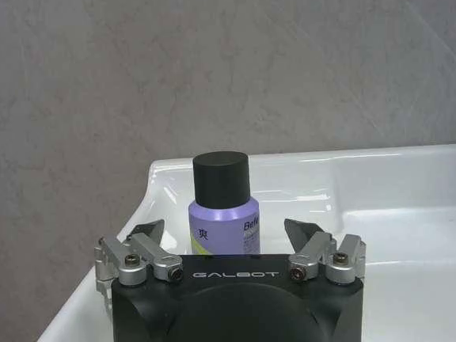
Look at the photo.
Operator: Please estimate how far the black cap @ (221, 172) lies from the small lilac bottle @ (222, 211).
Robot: Approximately 2.3 cm.
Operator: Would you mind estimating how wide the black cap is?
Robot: I'd put it at 3.3 cm.
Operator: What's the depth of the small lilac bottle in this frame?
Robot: That's 18.2 cm.
